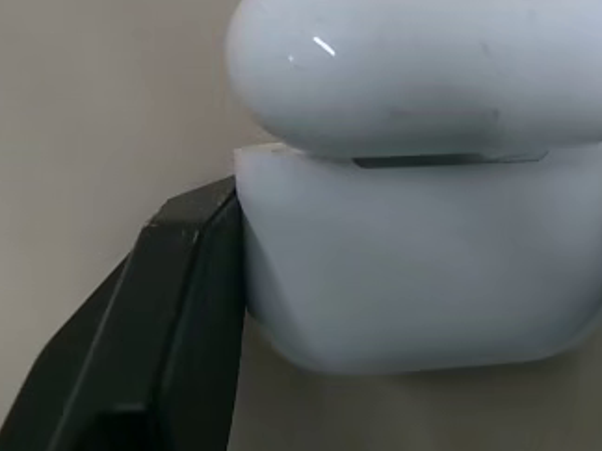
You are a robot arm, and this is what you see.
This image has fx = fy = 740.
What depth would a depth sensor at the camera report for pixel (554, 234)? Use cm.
approx. 8.2 cm
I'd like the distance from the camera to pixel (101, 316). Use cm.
approx. 7.0 cm
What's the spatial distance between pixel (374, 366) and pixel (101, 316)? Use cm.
approx. 3.5 cm
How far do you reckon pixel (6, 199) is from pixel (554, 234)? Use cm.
approx. 6.9 cm
